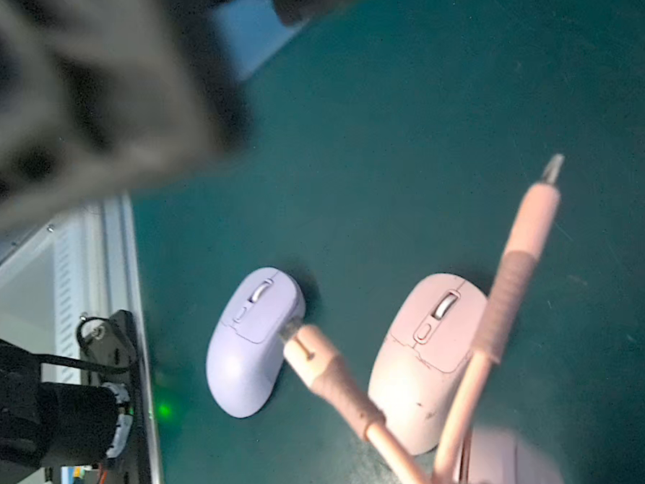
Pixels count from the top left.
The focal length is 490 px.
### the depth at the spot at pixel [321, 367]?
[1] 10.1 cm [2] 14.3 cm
1

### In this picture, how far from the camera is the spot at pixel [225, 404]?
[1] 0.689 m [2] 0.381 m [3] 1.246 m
2

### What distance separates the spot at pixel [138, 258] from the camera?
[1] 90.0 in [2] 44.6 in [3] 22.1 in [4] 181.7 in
3

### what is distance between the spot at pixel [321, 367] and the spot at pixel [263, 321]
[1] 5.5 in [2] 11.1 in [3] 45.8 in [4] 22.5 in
2

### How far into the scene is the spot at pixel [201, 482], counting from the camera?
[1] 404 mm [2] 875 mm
1

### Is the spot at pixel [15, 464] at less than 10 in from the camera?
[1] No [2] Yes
1

